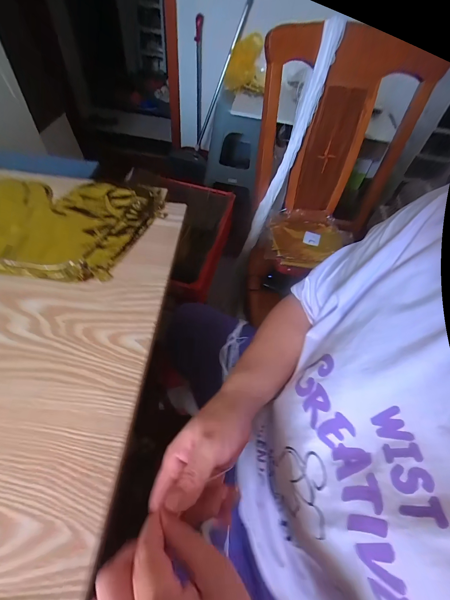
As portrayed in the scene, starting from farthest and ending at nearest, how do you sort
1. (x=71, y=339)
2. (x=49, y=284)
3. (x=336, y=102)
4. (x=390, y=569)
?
(x=336, y=102) > (x=49, y=284) > (x=71, y=339) > (x=390, y=569)

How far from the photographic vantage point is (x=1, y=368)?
294mm

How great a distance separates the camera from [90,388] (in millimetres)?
289

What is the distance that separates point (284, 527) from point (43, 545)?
209mm

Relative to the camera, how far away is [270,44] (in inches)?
29.03

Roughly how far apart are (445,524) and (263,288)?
70.5 centimetres

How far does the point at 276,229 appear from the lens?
0.885 meters

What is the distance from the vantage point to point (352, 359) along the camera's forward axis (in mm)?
237

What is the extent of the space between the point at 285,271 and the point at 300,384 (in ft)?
1.907

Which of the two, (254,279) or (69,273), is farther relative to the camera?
(254,279)

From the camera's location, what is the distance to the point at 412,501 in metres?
0.179

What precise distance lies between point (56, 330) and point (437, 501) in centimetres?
37.9

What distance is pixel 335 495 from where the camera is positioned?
21.5 cm

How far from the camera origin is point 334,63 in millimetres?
722

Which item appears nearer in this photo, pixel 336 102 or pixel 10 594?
pixel 10 594

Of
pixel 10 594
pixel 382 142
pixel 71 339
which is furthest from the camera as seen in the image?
pixel 382 142

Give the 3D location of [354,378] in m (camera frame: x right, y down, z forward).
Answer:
(0.109, 0.066, 0.230)

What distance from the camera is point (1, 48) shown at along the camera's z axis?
106.9cm

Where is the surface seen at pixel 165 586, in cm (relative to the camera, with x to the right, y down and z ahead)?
(-3.5, 16.6, 15.8)

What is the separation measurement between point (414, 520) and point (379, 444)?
0.049 metres

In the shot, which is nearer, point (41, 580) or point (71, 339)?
point (41, 580)

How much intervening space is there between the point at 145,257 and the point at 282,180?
0.623 metres

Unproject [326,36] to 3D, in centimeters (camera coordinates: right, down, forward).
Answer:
(26.0, -67.7, 70.1)
